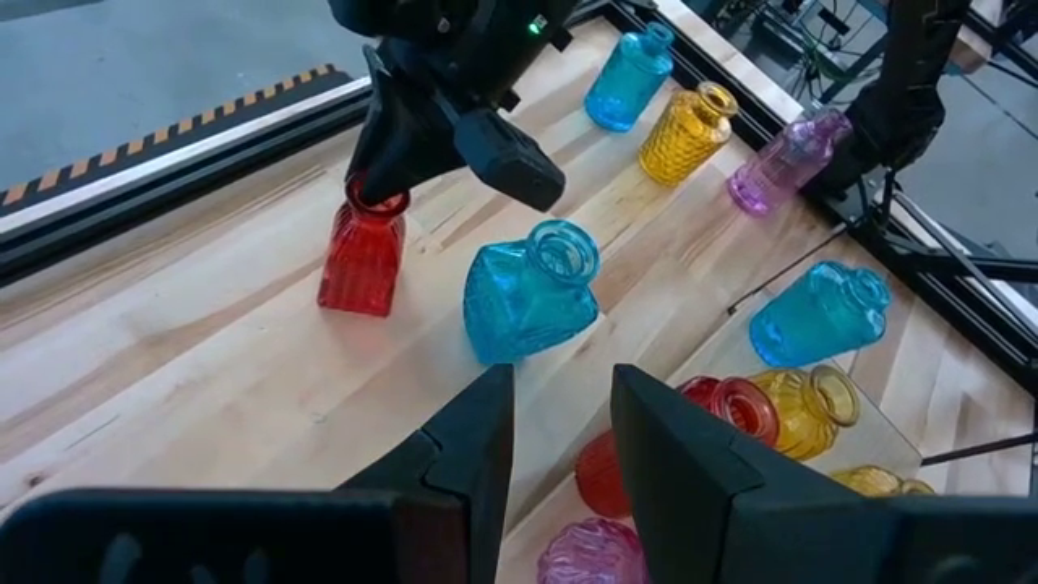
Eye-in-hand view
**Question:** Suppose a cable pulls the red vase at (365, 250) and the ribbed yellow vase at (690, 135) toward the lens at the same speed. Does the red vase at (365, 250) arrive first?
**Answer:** yes

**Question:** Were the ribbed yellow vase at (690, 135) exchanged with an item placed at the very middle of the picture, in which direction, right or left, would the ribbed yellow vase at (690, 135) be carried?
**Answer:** left

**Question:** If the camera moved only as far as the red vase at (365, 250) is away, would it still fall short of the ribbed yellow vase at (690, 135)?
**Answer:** yes

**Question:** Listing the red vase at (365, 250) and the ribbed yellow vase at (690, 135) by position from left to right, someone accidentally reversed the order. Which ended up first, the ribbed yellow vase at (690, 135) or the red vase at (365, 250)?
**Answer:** the ribbed yellow vase

